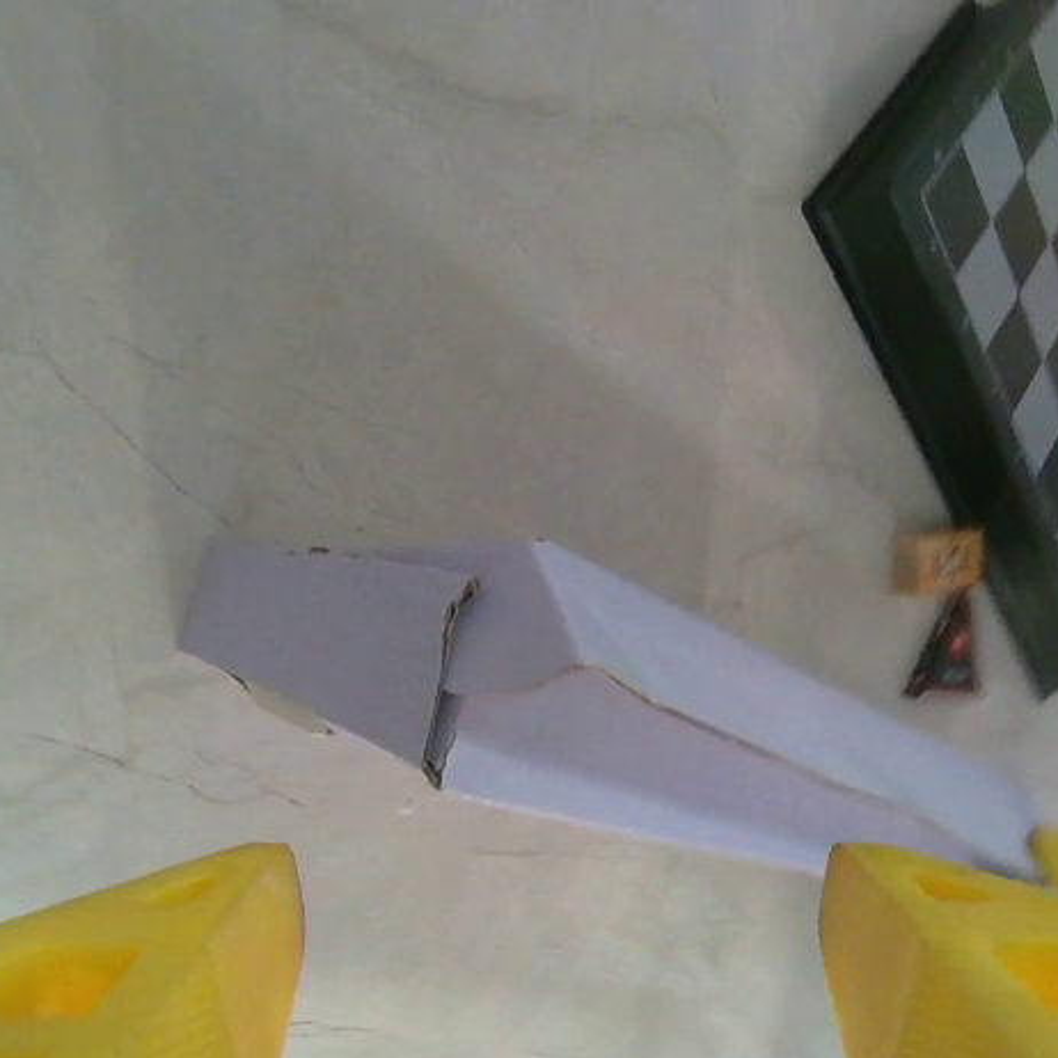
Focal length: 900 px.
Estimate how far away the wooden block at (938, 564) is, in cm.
43.5
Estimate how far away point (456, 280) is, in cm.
28.0
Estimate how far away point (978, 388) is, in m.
0.398
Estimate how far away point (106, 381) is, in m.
0.222
